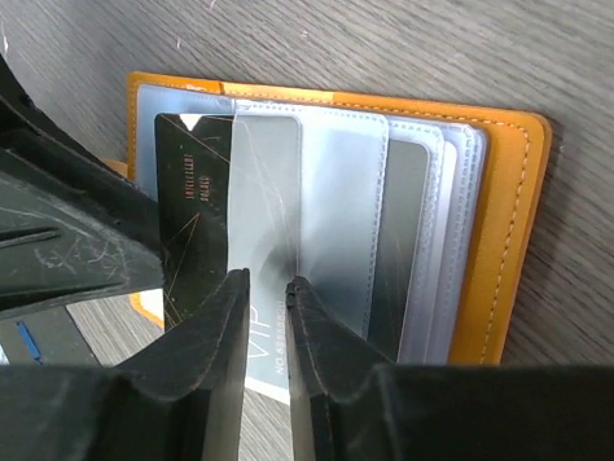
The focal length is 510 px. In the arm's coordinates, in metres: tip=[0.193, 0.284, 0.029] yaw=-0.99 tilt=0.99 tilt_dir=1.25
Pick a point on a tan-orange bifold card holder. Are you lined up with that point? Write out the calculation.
Tan-orange bifold card holder: at (516, 134)
Where the gripper would land, going straight down: (279, 280)
Gap right in the picture ≈ 0.064 m
Gap up in the picture ≈ 0.044 m
Picture right, in the arm's axes = (cos(yaw), sin(yaw)) = (cos(-0.99), sin(-0.99)) = (0.549, -0.836)
Picture up, in the arm's axes = (-sin(yaw), cos(yaw)) = (0.836, 0.549)
Move = gap right * picture right + gap up * picture up = 0.064 * (0.549, -0.836) + 0.044 * (0.836, 0.549) = (0.072, -0.029) m
New position = tip + move = (0.193, 0.284) + (0.072, -0.029) = (0.265, 0.255) m
Distance to move = sqrt(0.072^2 + (-0.029)^2) = 0.078 m
Lined up (within 0.02 m)? 0.078 >= 0.02, so no
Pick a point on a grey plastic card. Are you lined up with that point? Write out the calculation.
Grey plastic card: at (263, 191)
Where the gripper would land, going straight down: (279, 280)
Gap right in the picture ≈ -0.004 m
Gap up in the picture ≈ 0.027 m
Picture right, in the arm's axes = (cos(yaw), sin(yaw)) = (cos(-0.99), sin(-0.99)) = (0.549, -0.836)
Picture up, in the arm's axes = (-sin(yaw), cos(yaw)) = (0.836, 0.549)
Move = gap right * picture right + gap up * picture up = -0.004 * (0.549, -0.836) + 0.027 * (0.836, 0.549) = (0.020, 0.018) m
New position = tip + move = (0.193, 0.284) + (0.020, 0.018) = (0.213, 0.302) m
Distance to move = sqrt(0.020^2 + 0.018^2) = 0.027 m
Lined up (within 0.02 m)? 0.027 >= 0.02, so no
